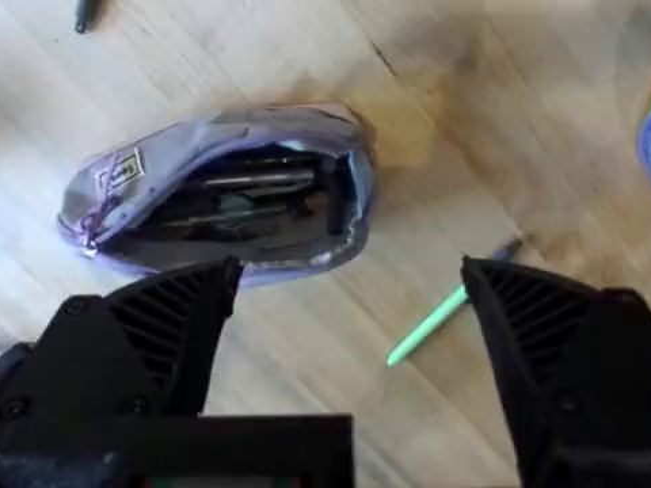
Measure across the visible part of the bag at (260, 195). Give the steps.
Real size ≈ 20.9 cm
Edges: (61, 211), (374, 187)
Size in the image = √((374 − 61)² + (211 − 187)²) = 314 px
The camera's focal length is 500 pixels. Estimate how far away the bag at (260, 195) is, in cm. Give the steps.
Depth = focal length × real size ÷ size in the image = 500 × 20.9 ÷ 314 = 33.3 cm
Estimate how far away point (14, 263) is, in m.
0.43
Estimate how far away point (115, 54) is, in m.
0.35
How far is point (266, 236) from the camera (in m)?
0.34
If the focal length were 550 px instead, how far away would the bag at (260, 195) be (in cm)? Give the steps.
Depth = focal length × real size ÷ size in the image = 550 × 20.9 ÷ 314 = 36.6 cm
